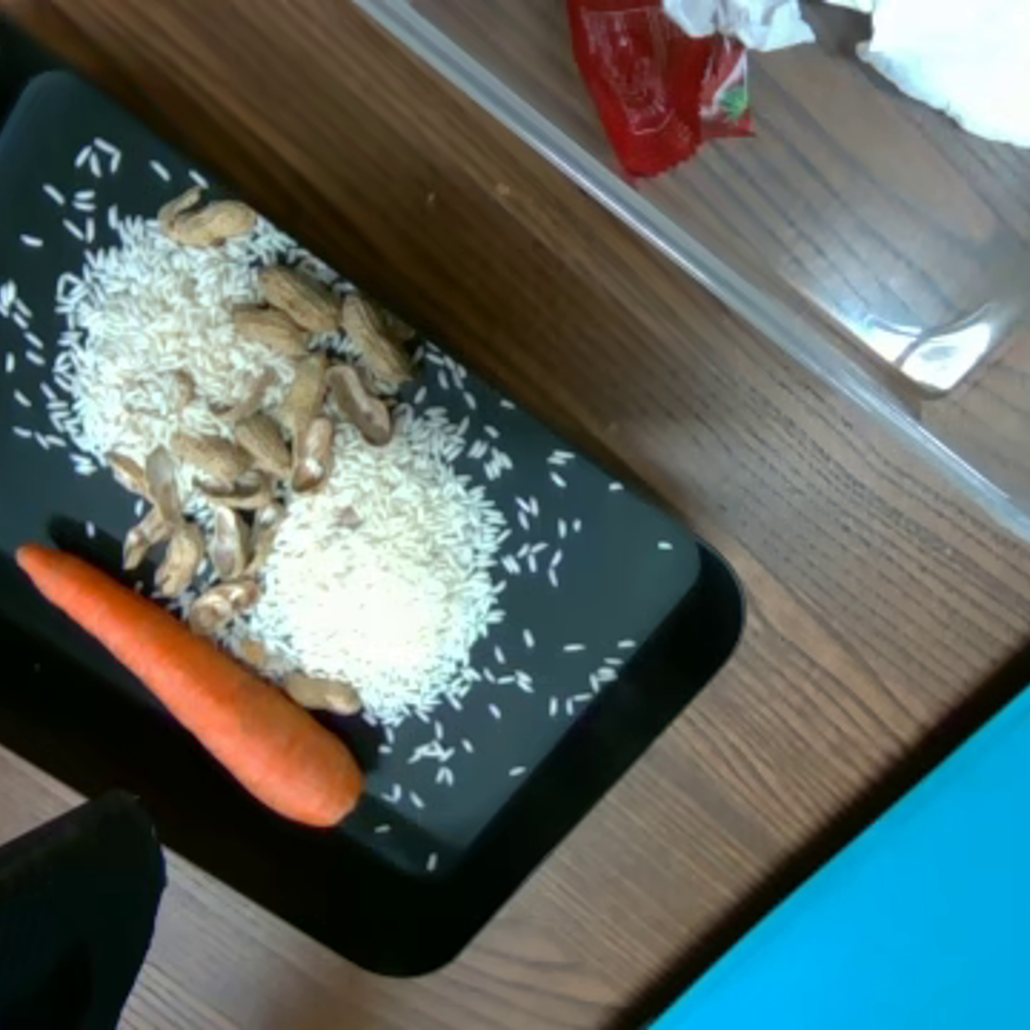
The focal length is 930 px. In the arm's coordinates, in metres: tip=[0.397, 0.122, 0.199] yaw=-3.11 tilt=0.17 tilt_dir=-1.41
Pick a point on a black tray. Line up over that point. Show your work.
Black tray: at (579, 573)
Going straight down, the gripper lands at: (616, 440)
Gap right in the image ≈ -0.011 m
Gap up in the image ≈ -0.044 m
Image right, in the arm's axes = (cos(yaw), sin(yaw)) = (cos(-3.11), sin(-3.11)) = (-1.000, -0.032)
Image up, in the arm's axes = (-sin(yaw), cos(yaw)) = (0.032, -1.000)
Move = gap right × image right + gap up × image up = -0.011 × (-1.000, -0.032) + (-0.044) × (0.032, -1.000) = (0.010, 0.044) m
Target = tip + move = (0.397, 0.122) + (0.010, 0.044) = (0.407, 0.166) m
Length of the move = √(0.010² + 0.044²) = 0.045 m
Already lined up (within 0.02 m)? 0.045 ≥ 0.02, so no
